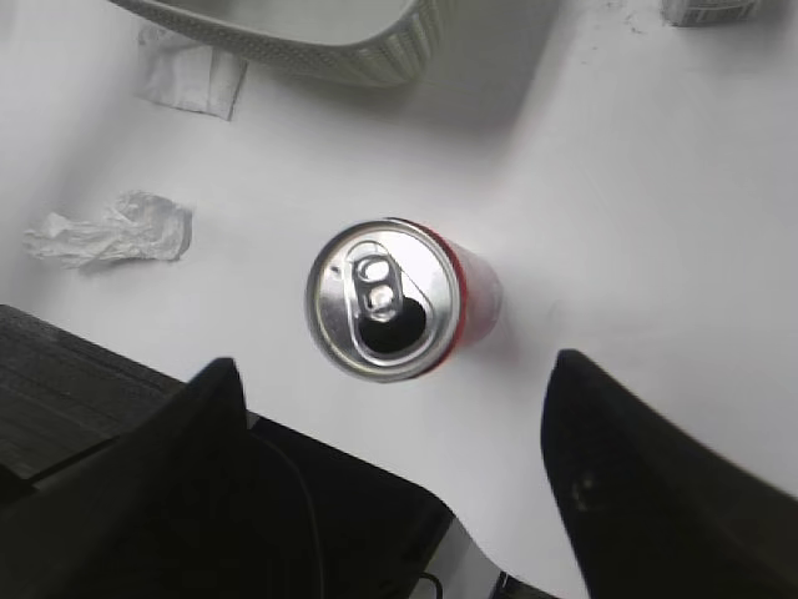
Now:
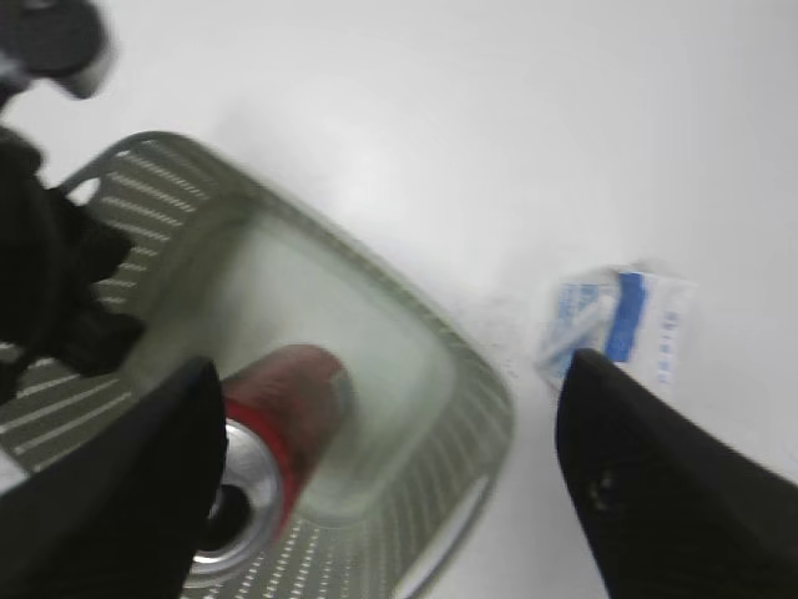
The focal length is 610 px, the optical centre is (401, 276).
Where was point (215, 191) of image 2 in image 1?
out of view
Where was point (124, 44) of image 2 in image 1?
out of view
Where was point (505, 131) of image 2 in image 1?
out of view
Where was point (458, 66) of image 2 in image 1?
out of view
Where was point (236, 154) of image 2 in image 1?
out of view
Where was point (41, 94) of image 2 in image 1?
out of view
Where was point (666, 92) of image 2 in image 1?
out of view
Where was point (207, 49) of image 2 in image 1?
out of view
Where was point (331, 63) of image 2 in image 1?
out of view
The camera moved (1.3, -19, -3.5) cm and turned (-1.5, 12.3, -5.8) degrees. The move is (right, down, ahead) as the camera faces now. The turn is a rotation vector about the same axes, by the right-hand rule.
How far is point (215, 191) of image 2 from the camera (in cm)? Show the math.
Same point in image 1: out of view, so can't triangulate
Depth by eye ~ 35.7 cm
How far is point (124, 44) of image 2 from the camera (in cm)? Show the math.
Same point in image 1: out of view, so can't triangulate
Depth by eye ~ 37.8 cm
